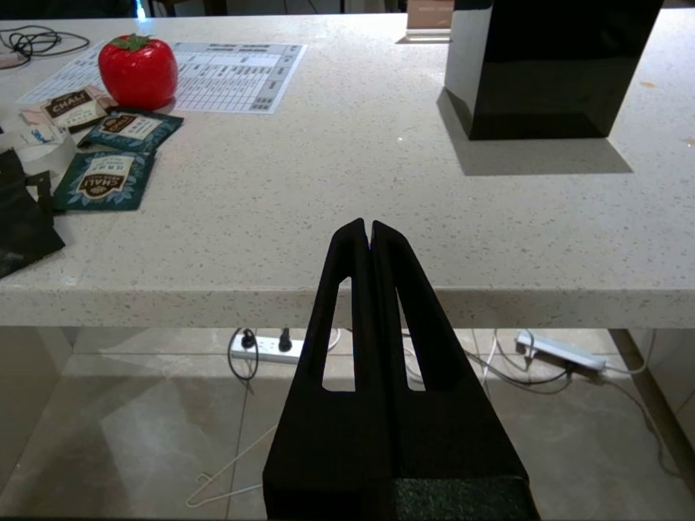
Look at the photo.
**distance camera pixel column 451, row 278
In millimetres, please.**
roughly 332 mm

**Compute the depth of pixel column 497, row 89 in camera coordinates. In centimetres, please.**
roughly 44.5 cm

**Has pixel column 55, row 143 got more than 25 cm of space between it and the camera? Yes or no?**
yes

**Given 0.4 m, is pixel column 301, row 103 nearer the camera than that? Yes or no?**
no

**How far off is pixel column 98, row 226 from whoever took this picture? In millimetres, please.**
roughly 365 mm

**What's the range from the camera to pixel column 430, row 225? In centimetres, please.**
roughly 37.6 cm

